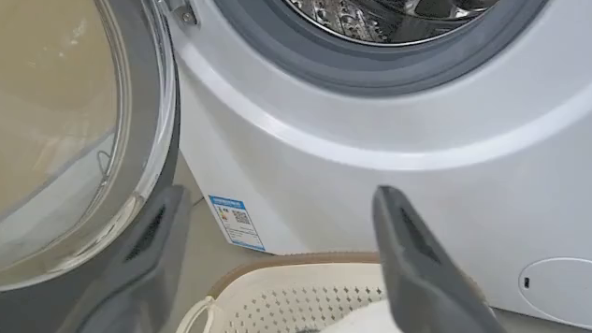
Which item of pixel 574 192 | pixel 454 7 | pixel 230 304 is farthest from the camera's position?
pixel 454 7

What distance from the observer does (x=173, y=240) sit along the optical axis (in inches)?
3.69

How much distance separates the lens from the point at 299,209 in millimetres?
619

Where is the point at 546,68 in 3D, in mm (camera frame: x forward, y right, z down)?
(377, 200, -79)

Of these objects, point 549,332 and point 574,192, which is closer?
point 574,192

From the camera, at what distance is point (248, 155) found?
59.5cm

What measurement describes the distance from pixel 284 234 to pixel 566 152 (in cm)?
38.5

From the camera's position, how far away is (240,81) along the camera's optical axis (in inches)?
21.31

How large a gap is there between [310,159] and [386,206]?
443mm

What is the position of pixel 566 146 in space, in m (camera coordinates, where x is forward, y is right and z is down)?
(0.391, 0.224, -0.017)

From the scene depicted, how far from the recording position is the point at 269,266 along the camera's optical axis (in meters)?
0.546

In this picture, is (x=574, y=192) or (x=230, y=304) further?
(x=230, y=304)

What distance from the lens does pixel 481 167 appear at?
0.442 meters

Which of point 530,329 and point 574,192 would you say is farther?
point 530,329

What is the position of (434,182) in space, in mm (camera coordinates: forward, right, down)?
(480, 142, 17)

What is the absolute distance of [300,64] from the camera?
1.609 feet

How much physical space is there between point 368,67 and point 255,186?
24.6 cm

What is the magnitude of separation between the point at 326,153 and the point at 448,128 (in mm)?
138

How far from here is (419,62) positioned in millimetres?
428

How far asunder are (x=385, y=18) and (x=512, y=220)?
0.447 m

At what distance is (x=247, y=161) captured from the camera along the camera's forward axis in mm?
603

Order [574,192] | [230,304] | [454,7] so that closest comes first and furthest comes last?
1. [574,192]
2. [230,304]
3. [454,7]

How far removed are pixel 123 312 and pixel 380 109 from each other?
0.427 metres
